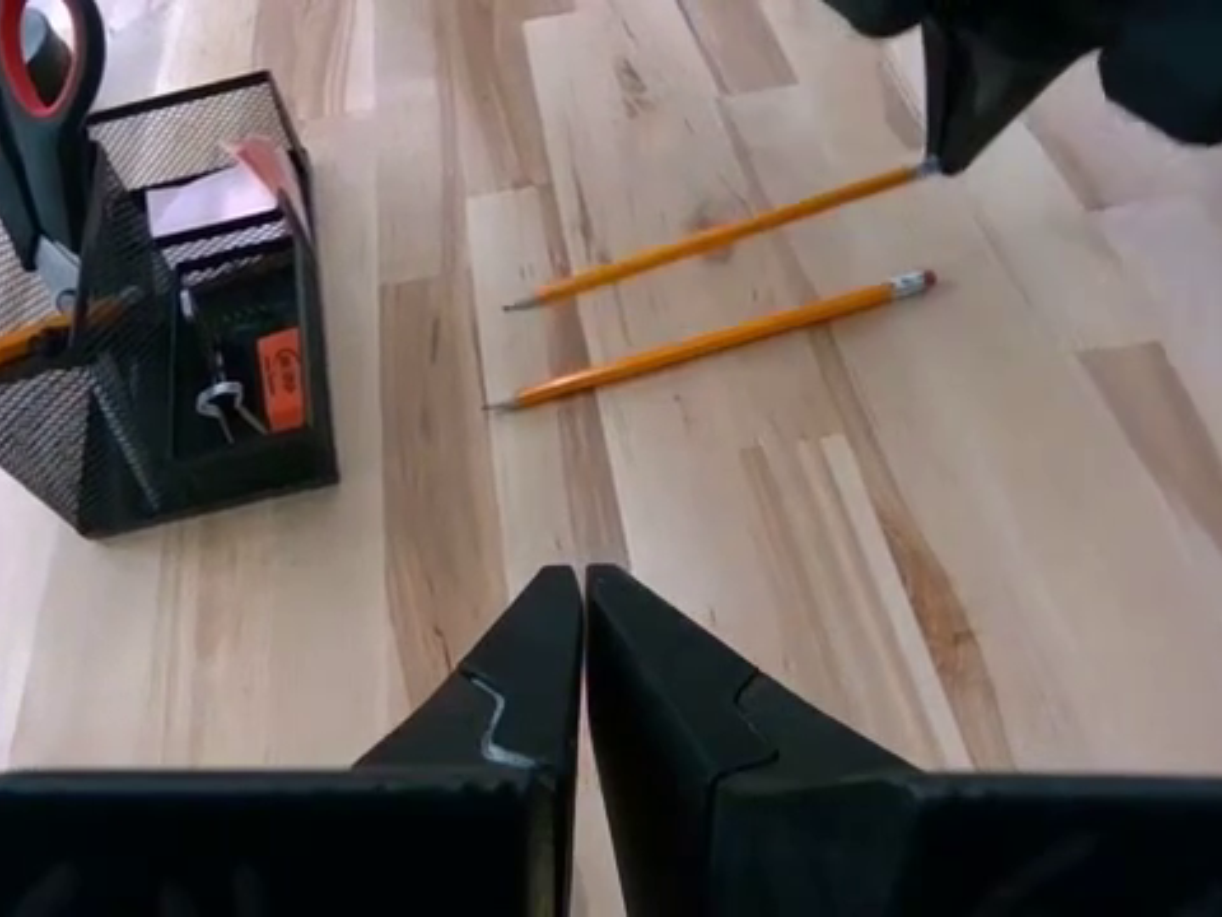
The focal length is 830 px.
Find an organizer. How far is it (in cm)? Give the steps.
Pixel: (82, 419)
Edge pixels: (92, 176), (171, 519)
Span in pixels = √((171 - 92)² + (519 - 176)²) = 352 px
True span ≈ 12.9 cm
Distance = focal length × true span / span in pixels = 830 × 12.9 / 352 = 30.4 cm
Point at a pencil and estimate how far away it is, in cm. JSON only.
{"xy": [907, 284], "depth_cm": 33.9}
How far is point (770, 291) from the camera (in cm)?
34.9
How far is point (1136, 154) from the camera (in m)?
0.364
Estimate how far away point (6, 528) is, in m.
0.337
